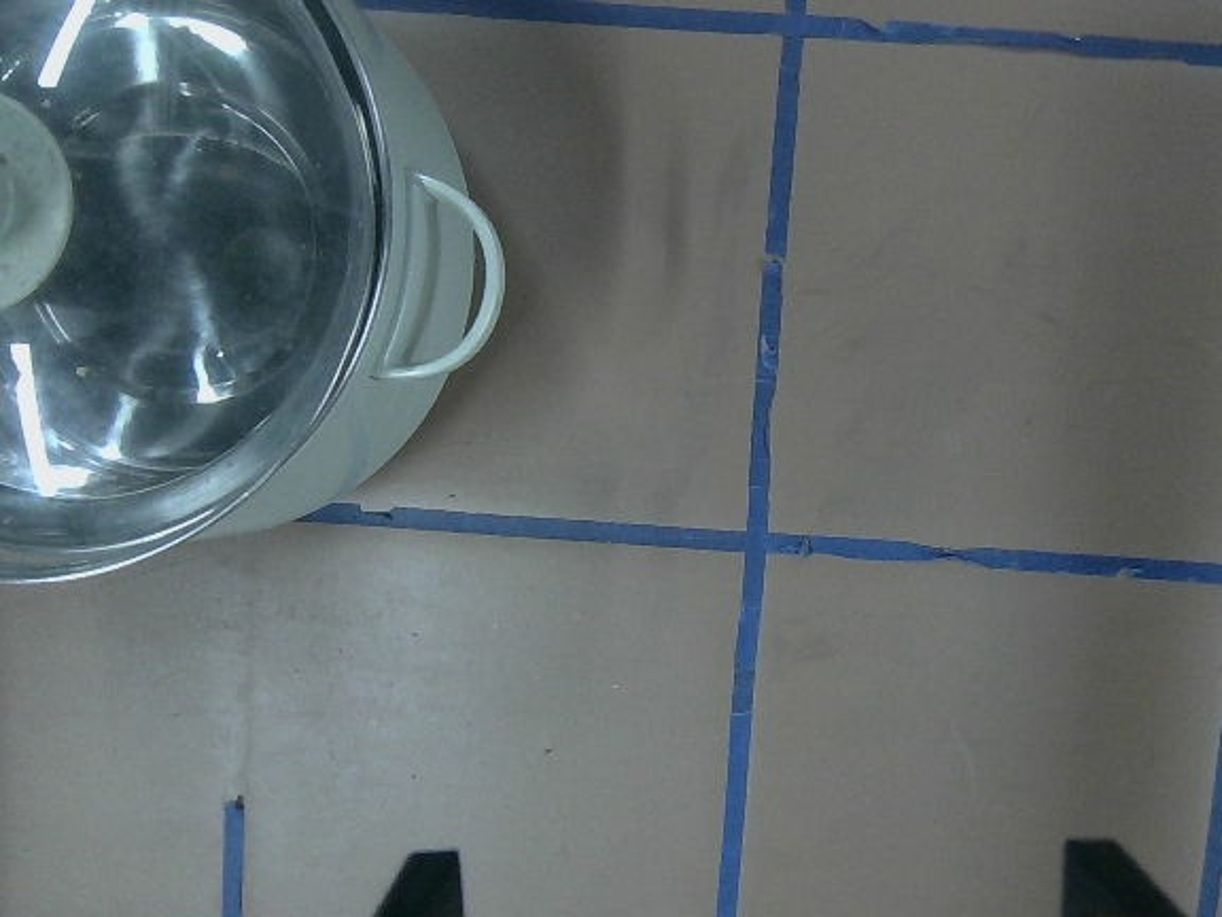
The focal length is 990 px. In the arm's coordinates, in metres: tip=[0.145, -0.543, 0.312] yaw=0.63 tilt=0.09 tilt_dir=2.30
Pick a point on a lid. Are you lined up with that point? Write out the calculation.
Lid: at (191, 179)
Spot straight below the gripper: (717, 613)
Gap right in the image: about -0.199 m
Gap up in the image: about 0.184 m
Image right, in the arm's axes = (cos(yaw), sin(yaw)) = (cos(0.63), sin(0.63)) = (0.808, 0.589)
Image up, in the arm's axes = (-sin(yaw), cos(yaw)) = (-0.589, 0.808)
Move = gap right * image right + gap up * image up = -0.199 * (0.808, 0.589) + 0.184 * (-0.589, 0.808) = (-0.269, 0.031) m
New position = tip + move = (0.145, -0.543) + (-0.269, 0.031) = (-0.124, -0.512) m
Distance to move = sqrt((-0.269)^2 + 0.031^2) = 0.271 m
Lined up (within 0.02 m)? 0.271 >= 0.02, so no
